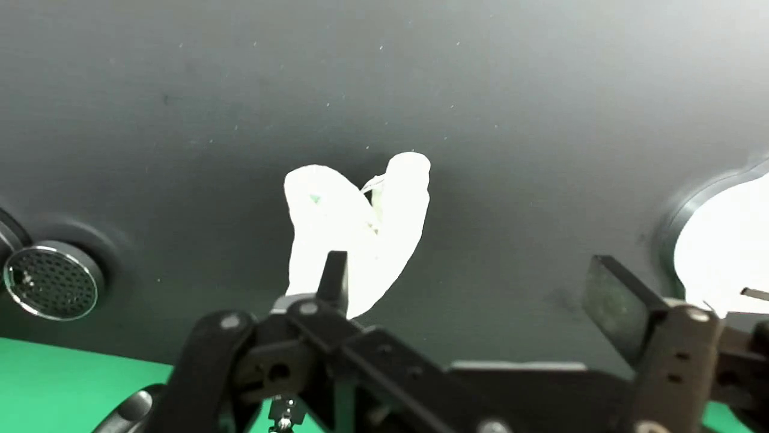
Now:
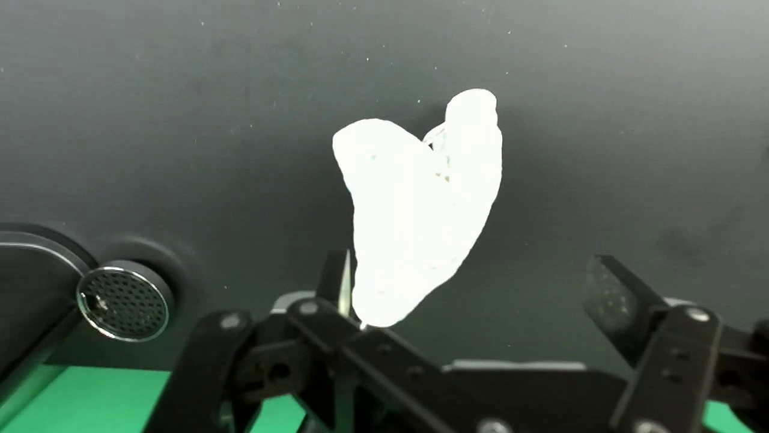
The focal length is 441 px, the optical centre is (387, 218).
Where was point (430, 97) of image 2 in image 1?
[377, 147]
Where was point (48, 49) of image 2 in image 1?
[22, 34]
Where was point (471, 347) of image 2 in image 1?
hidden
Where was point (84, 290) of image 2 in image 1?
[13, 265]
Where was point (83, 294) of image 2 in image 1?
[10, 269]
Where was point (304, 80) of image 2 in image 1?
[268, 111]
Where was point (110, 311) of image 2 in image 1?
[36, 288]
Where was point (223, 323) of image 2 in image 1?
on the gripper
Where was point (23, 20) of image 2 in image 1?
[1, 4]
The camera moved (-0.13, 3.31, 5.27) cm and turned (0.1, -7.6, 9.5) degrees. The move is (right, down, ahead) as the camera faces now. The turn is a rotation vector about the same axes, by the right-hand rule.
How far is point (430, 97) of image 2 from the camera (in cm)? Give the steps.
Same point in image 1: (377, 147)
Lens distortion: small
With the camera's turn undone = (377, 147) rotated by (-0.1, 7.6, -9.5) degrees = (424, 145)
Disparity in y = 145 - 97 = 48 px
Pixels from centre = 145 - 218 = -73 px
Depth = (focal length * move down - pixels from centre * move ahead) / disparity = (441 * 3.31 - (-73) * 5.27) / 48 = (1459.71 - (-384.71)) / 48 = 1844.42 / 48 = 38.4 cm
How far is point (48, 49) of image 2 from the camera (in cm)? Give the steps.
Same point in image 1: (22, 34)
Lens distortion: small
With the camera's turn undone = (22, 34) rotated by (-0.1, 7.6, -9.5) degrees = (89, 105)
Disparity in y = 105 - 49 = 56 px
Pixels from centre = 105 - 218 = -113 px
Depth = (focal length * move down - pixels from centre * move ahead) / disparity = (441 * 3.31 - (-113) * 5.27) / 56 = (1459.71 - (-595.51)) / 56 = 2055.22 / 56 = 36.7 cm
